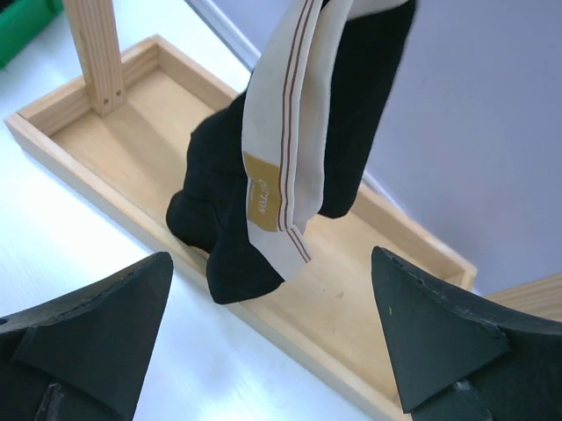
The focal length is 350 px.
Prompt: What's the 3D distance the surface at (454, 32) to the surface at (100, 191), in cm? No need to be exact.
Response: About 42 cm

Prompt: Find the depth of the surface at (298, 54). I need it in cm. No need to be exact.
Response: About 14 cm

Prompt: What depth would a depth sensor at the camera report for the surface at (100, 191), in cm? No need to be exact.
Response: About 37 cm

Prompt: How far away does the surface at (225, 246) sit from the point where this was shot, in cm? No need to be exact.
Response: About 28 cm

Prompt: The surface at (306, 279) further away than the surface at (414, 344)?
Response: Yes

Prompt: For this image, determine the depth of the surface at (140, 25). I need it in cm. No need to be exact.
Response: About 56 cm

Prompt: Can you tell how far the surface at (454, 32) is from the camera, in cm? No need to be exact.
Response: About 37 cm

Prompt: Distance from the surface at (414, 344) to the surface at (140, 25), in cm? No need to be exact.
Response: About 63 cm

